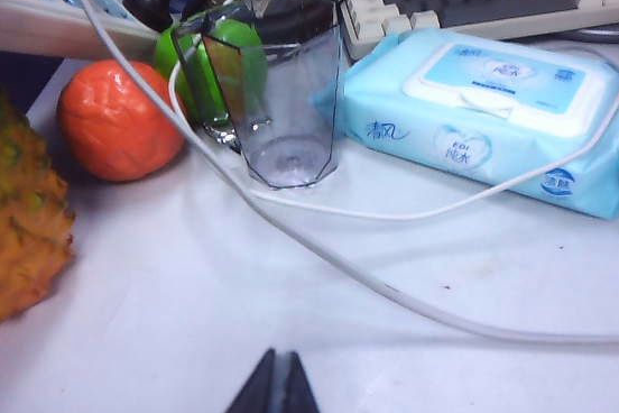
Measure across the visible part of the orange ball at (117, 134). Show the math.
Actual size ~ 7.1 cm
Edge pixels: (71, 82), (150, 171)
Size in pixels = sqrt((150 - 71)**2 + (171 - 82)**2) = 119 px
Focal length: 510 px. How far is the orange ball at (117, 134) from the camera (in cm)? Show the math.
Depth = focal length * actual size / size in pixels = 510 * 7.1 / 119 = 30.4 cm
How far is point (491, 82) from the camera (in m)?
0.326
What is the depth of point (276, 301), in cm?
26.1
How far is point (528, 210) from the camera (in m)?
0.296
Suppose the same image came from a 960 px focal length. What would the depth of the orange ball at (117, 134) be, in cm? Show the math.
Depth = focal length * actual size / size in pixels = 960 * 7.1 / 119 = 57.3 cm
